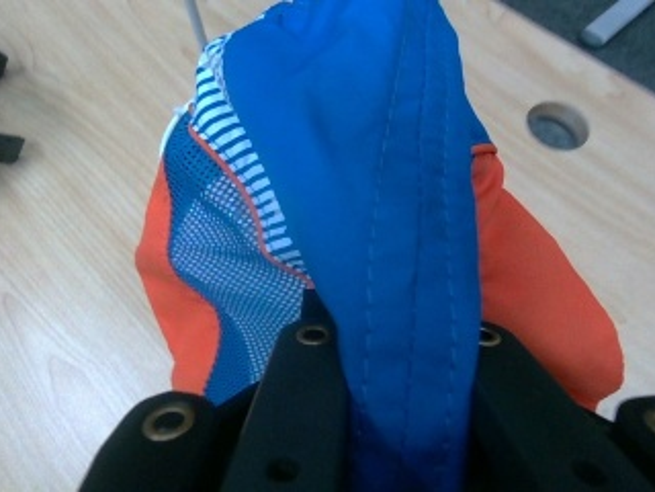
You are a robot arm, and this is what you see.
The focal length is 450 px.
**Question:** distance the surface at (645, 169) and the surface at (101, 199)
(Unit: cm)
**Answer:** The distance is about 41.8 cm.

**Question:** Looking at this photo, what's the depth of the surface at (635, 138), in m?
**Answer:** I'd estimate 0.356 m.

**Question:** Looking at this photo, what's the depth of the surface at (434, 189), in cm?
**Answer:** The surface at (434, 189) sits about 8.1 cm away.

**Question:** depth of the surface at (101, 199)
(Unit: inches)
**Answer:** Close to 13.1 in.

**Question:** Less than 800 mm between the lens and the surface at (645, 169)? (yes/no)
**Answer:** yes

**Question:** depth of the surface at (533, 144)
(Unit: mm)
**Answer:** Looks like 351 mm.

